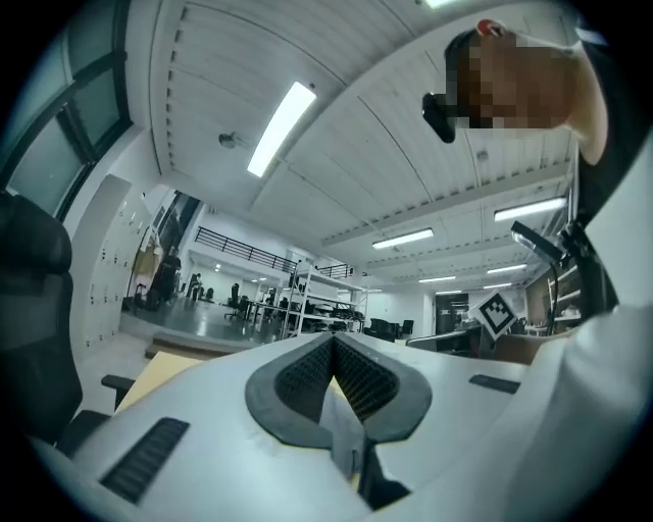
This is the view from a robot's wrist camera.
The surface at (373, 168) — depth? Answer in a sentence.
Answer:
The surface at (373, 168) lies at roughly 176 centimetres from the camera.
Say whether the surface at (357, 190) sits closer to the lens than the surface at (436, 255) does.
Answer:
Yes
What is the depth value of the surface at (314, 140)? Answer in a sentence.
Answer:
From where the picture was taken, the surface at (314, 140) is about 150 centimetres away.
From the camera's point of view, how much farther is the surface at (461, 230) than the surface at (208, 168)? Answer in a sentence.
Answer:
The depth of the surface at (461, 230) minus the depth of the surface at (208, 168) comes out to 59 centimetres.
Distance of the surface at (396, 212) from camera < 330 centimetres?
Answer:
Yes
